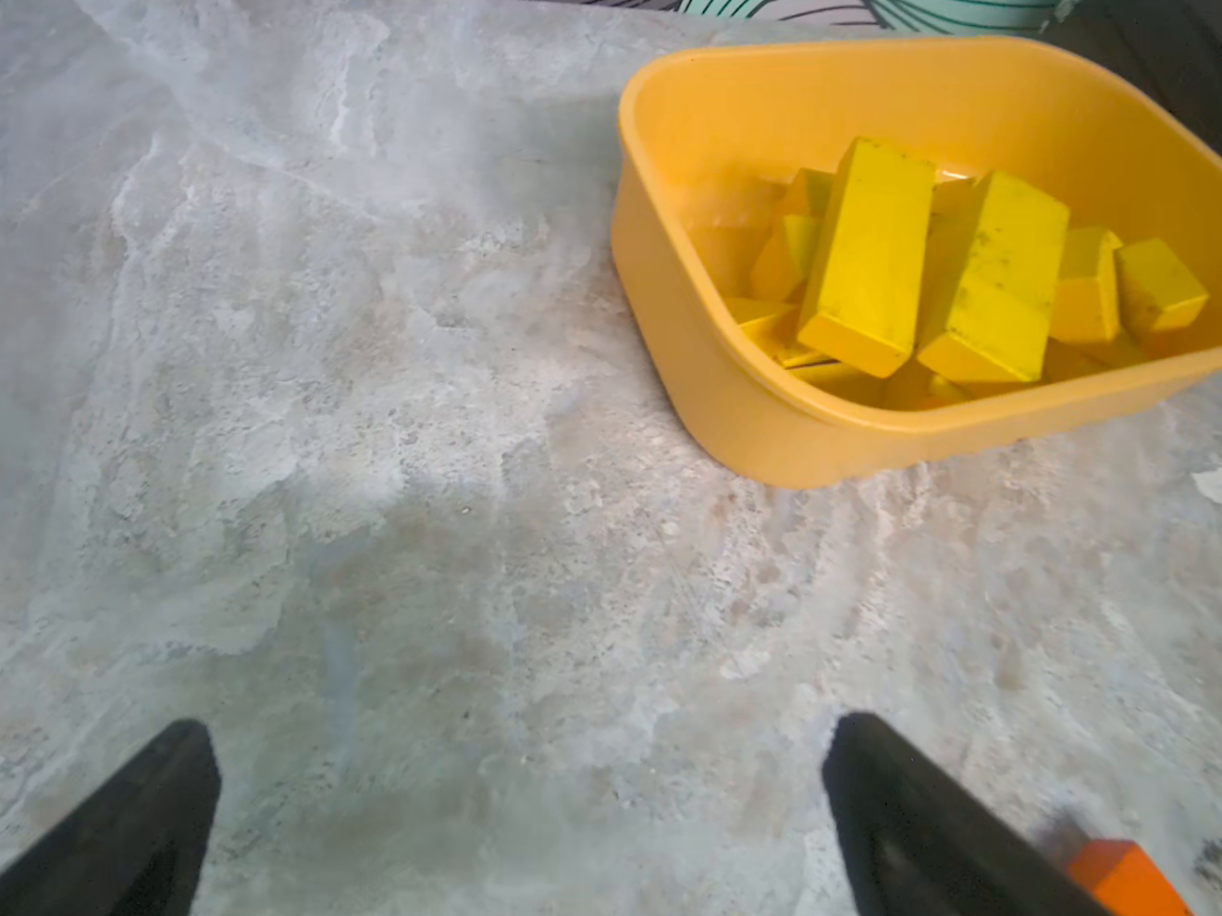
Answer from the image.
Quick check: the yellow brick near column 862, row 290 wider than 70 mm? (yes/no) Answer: no
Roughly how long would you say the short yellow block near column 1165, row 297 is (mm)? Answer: approx. 33 mm
